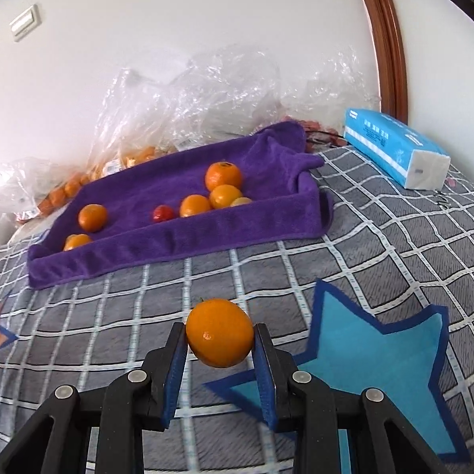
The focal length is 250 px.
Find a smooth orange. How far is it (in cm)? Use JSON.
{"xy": [220, 332], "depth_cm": 10.3}
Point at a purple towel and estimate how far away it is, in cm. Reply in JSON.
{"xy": [191, 235], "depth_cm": 21.2}
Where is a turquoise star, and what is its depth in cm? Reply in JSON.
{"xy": [366, 374], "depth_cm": 11.4}
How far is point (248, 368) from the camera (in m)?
0.138
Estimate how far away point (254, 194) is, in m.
0.268
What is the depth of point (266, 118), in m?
0.348
